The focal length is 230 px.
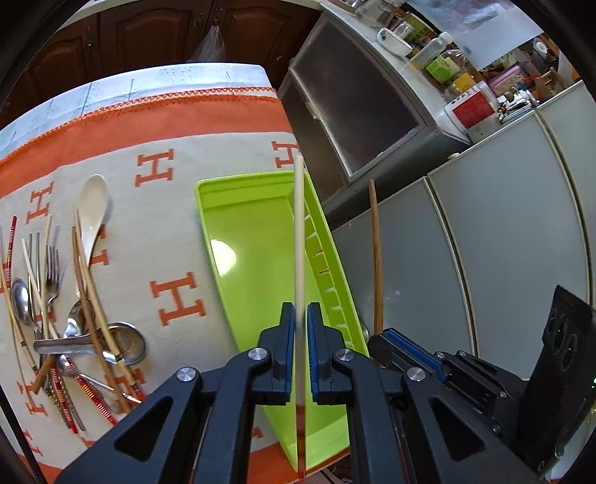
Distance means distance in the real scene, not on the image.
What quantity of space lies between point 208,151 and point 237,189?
0.081 metres

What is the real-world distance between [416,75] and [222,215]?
0.656 meters

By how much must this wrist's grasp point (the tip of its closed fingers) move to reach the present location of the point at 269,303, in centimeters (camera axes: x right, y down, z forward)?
(-2.8, 1.7, 10.1)

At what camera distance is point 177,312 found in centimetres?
19.3

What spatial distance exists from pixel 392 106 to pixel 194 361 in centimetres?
62.8

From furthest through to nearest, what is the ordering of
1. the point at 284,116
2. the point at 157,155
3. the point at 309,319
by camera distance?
the point at 284,116 > the point at 157,155 > the point at 309,319

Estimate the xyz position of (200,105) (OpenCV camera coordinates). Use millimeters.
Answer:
(-136, -208, 254)

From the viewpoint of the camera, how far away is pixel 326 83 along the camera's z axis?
0.589 m

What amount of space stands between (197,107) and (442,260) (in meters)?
0.574

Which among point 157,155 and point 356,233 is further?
point 356,233

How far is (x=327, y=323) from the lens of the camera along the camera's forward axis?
250mm

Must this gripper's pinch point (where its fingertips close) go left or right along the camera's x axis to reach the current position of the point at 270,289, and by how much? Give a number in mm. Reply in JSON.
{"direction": "left", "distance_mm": 27}

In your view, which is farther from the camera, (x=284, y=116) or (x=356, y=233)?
(x=356, y=233)

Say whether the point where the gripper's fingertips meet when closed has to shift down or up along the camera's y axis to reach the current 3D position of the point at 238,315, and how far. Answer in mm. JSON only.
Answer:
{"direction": "down", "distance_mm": 27}

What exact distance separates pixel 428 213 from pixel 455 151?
0.179m

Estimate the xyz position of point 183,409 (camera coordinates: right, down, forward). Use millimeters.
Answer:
(-34, 46, 50)

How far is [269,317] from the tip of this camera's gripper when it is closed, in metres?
0.105

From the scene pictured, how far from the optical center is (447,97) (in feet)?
1.508

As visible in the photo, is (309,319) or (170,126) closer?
(309,319)

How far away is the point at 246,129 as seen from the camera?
0.901 ft

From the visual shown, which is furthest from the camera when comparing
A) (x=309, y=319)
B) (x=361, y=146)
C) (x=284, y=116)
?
(x=361, y=146)

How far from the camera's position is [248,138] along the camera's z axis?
272mm

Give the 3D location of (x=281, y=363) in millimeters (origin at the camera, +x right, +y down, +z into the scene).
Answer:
(-6, 39, 75)

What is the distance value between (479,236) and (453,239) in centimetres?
6.9

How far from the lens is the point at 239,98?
0.925ft

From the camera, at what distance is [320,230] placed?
23.5 centimetres

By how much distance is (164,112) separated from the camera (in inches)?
9.06
